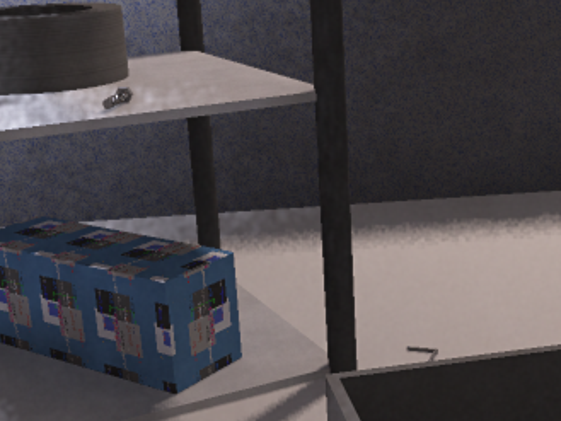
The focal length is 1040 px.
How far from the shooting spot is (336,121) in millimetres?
645

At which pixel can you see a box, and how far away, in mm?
(109, 300), 687 mm

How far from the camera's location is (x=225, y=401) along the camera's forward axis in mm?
669

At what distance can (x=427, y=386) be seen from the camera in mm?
529

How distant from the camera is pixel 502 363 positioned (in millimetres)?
532

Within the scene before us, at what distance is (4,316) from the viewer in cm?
76.4

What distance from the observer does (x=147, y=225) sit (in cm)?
107.3

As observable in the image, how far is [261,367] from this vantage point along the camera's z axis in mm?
704

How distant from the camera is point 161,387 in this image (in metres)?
0.678
